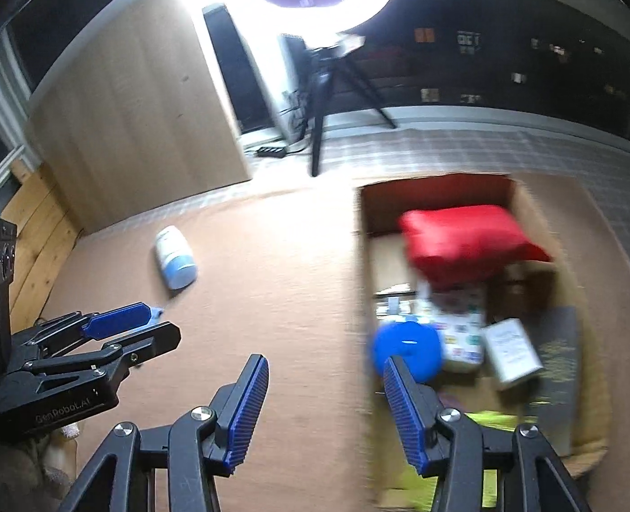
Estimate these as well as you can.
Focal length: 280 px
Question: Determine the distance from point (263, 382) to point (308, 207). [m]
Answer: 0.276 m

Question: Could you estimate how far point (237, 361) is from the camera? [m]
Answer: 0.243 m

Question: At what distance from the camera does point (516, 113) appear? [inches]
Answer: 15.5 in

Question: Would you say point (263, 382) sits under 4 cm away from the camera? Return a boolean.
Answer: false

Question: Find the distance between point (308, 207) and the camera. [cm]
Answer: 35.4 cm

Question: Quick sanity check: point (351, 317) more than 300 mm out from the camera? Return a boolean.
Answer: false

